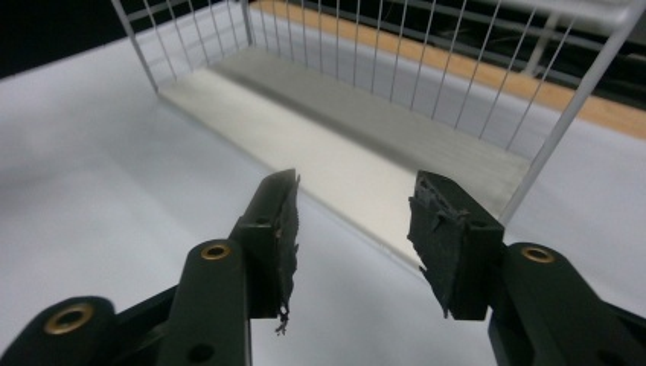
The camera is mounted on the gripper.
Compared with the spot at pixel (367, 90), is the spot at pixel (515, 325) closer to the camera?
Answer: yes
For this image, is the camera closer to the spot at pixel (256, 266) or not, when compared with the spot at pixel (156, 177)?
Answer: yes
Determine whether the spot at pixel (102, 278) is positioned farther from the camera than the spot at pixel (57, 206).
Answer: no
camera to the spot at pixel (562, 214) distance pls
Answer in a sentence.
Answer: Along the camera's viewing axis, the spot at pixel (562, 214) is 28 centimetres out.
